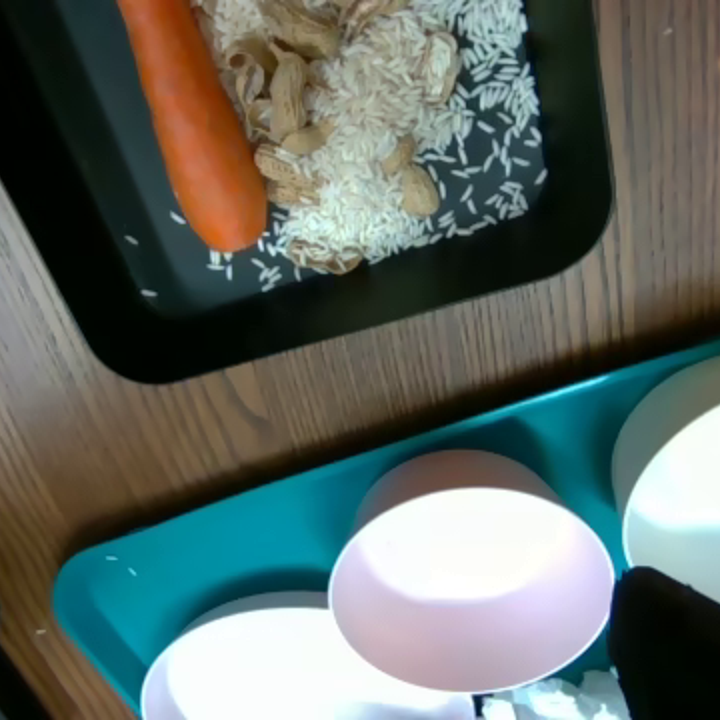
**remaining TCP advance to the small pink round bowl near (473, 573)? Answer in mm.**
173 mm.

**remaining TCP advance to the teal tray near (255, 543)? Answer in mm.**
184 mm.

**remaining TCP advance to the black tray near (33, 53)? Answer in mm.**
180 mm.

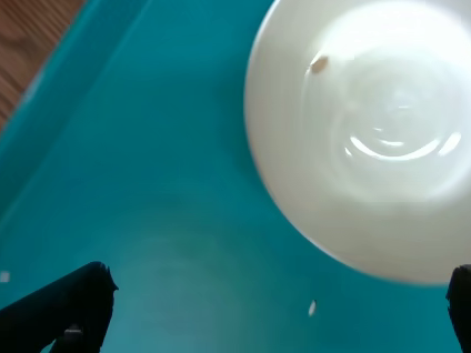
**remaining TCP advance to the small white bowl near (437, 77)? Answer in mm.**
86 mm.

